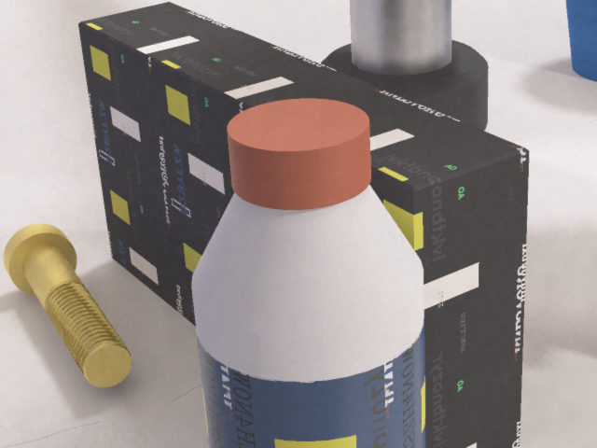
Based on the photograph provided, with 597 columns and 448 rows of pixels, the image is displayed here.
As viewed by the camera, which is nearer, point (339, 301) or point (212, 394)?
point (339, 301)

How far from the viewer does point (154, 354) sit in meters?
0.389

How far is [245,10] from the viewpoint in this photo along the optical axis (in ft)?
2.454

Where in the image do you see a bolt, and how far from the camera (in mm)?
[67,301], 385 mm

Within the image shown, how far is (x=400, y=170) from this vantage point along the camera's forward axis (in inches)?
11.05

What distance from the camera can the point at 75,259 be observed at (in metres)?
0.429

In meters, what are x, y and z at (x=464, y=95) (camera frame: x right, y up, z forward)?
(0.072, 0.056, 0.513)

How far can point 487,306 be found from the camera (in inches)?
11.81

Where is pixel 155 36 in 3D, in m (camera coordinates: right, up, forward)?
(-0.047, 0.062, 0.389)

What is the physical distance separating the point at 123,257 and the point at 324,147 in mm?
218

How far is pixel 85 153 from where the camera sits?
54.9cm

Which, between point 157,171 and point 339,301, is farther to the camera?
point 157,171

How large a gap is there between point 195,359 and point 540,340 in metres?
0.113

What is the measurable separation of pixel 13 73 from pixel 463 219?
43.5 cm

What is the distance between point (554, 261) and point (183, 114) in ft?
0.504

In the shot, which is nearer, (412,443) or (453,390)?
(412,443)

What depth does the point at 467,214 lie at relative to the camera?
28.4cm

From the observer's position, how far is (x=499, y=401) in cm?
31.6
